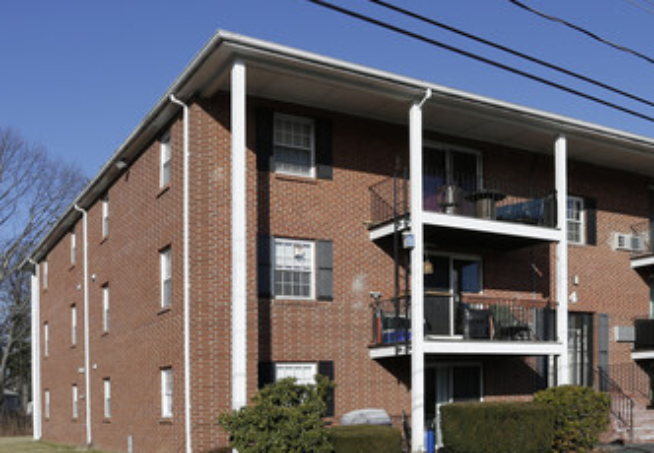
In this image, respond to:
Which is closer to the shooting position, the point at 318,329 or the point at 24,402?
the point at 318,329

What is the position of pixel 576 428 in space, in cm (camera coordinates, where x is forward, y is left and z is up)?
(1906, -538, -436)

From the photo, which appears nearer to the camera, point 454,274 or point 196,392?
point 196,392

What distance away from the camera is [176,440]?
63.6 feet

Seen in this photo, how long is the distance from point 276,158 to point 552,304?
759cm

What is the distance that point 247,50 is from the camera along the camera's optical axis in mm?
17494

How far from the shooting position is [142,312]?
74.0ft

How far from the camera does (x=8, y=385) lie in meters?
67.7

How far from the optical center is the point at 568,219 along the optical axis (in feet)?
79.9

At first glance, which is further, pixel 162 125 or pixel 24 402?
pixel 24 402

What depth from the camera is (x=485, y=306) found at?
21.7 metres

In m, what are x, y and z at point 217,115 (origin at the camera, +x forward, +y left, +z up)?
(19.52, 2.27, 2.33)

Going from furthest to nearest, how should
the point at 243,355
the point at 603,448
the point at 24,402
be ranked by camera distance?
the point at 24,402, the point at 603,448, the point at 243,355

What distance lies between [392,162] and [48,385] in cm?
2060

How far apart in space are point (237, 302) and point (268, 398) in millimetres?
2411

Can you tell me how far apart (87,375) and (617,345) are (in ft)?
52.3

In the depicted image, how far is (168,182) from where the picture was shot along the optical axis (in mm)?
21247

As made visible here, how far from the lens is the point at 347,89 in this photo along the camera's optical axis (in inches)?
761

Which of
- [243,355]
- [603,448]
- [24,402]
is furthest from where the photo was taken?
[24,402]

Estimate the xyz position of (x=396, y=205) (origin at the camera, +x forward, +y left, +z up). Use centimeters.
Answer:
(2069, -160, 47)

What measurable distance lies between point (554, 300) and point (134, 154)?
1142 centimetres

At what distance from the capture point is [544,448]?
18.3 metres

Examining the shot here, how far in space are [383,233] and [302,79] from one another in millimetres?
3867
